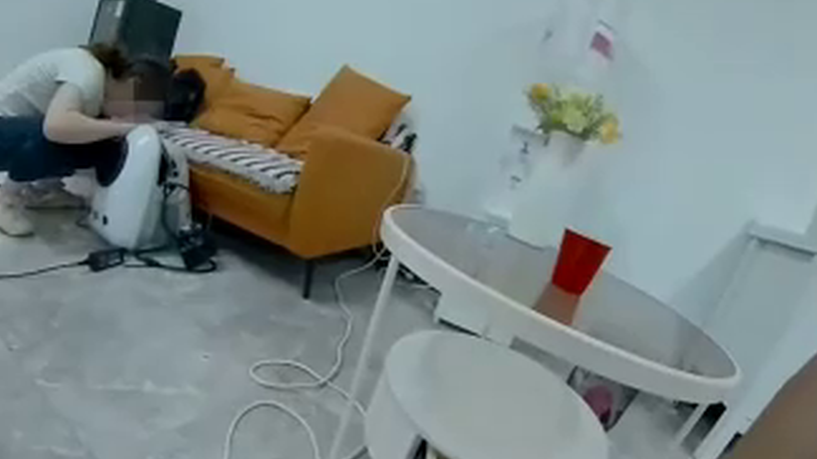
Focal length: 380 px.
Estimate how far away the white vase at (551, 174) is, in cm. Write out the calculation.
Real span ≈ 22.6 cm
Edges: (535, 242), (562, 134)
Apparent span = √((562 − 535)² + (242 − 134)²) = 111 px
Distance from the camera = focal length × real span / apparent span = 380 × 22.6 / 111 = 77.4 cm
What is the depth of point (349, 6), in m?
1.504
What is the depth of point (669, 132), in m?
1.190
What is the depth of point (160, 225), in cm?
112.2
